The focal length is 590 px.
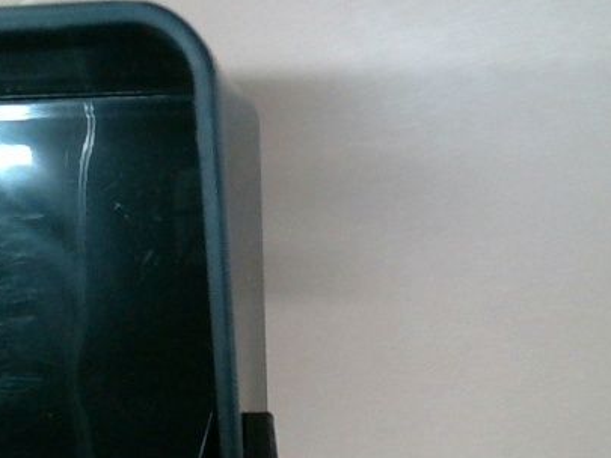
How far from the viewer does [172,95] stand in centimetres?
20.0

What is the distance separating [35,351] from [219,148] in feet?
0.54

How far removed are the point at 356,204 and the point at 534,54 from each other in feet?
0.40

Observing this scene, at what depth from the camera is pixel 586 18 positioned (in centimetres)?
30.5

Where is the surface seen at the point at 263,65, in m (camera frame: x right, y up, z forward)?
(-0.023, 0.089, 0.316)

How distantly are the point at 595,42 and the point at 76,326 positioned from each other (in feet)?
0.94

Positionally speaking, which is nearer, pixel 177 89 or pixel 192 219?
pixel 177 89

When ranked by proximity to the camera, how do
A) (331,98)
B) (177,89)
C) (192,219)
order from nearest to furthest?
(177,89) < (192,219) < (331,98)

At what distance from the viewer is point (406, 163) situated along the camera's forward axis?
326 mm

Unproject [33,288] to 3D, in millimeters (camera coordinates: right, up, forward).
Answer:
(-106, -23, 223)

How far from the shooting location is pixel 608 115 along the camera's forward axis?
1.038 feet

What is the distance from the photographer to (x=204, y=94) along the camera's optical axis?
108 mm

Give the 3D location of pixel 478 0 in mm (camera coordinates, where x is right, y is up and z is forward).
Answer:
(89, 118, 304)

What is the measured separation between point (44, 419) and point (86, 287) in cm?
6.1

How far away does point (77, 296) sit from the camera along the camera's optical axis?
22.3cm

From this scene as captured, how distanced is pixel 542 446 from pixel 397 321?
124 mm

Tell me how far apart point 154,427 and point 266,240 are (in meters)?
0.14

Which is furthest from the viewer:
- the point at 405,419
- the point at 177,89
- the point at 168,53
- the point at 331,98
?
the point at 405,419

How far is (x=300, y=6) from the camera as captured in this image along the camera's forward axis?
308 mm

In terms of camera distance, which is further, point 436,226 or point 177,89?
point 436,226

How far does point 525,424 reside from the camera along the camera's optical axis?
14.25 inches

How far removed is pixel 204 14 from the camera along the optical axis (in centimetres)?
31.0

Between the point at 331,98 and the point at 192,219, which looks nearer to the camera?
the point at 192,219
